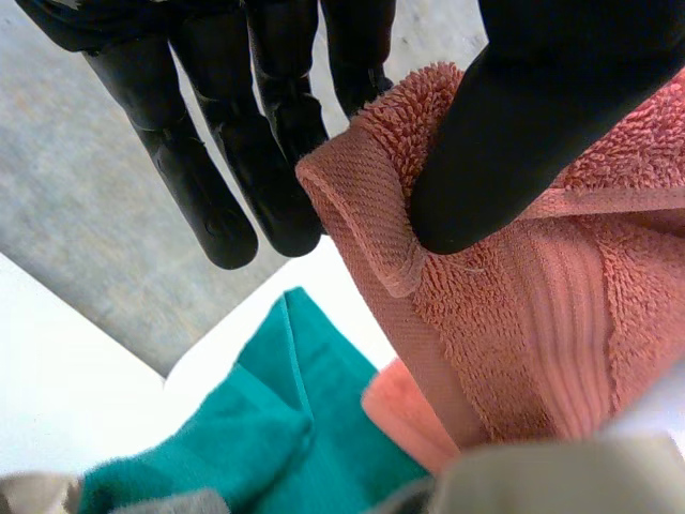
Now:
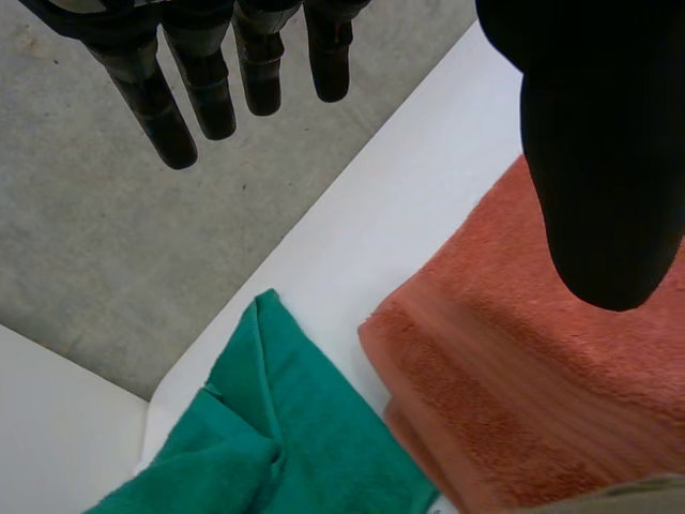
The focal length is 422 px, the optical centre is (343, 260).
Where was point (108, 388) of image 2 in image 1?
[131, 359]
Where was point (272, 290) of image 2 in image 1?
[300, 288]
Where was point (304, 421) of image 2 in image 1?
[335, 402]
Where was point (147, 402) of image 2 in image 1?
[163, 377]
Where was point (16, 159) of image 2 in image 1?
[83, 136]
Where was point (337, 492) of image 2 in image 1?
[367, 461]
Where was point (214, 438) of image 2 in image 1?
[250, 408]
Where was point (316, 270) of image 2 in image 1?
[346, 273]
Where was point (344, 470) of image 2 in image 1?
[373, 444]
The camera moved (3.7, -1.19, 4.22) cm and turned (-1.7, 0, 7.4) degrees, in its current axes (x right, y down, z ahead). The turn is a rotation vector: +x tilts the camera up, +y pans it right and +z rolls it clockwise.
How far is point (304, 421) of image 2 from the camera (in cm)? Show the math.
Match in image 1: (335, 402)
Lens distortion: small
Corrected for the turn = (335, 402) rotated by (1.7, 0, -7.4) degrees = (352, 388)
Parallax in x = 352 - 304 = 48 px
Pixels from centre = 352 - 343 = 9 px
Depth = (focal length × move right - pixels from centre × move ahead) / parallax = (422 × 3.7 - 9 × 4.22) / 48 = (1561.4 - 37.98) / 48 = 1523.42 / 48 = 31.7 cm
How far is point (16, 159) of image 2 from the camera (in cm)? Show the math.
Match in image 1: (83, 136)
Lens distortion: small
Corrected for the turn = (83, 136) rotated by (1.7, 0, -7.4) degrees = (66, 157)
Parallax in x = 66 - 16 = 50 px
Pixels from centre = 66 - 343 = -277 px
Depth = (focal length × move right - pixels from centre × move ahead) / parallax = (422 × 3.7 - (-277) × 4.22) / 50 = (1561.4 - (-1168.94)) / 50 = 2730.34 / 50 = 54.6 cm
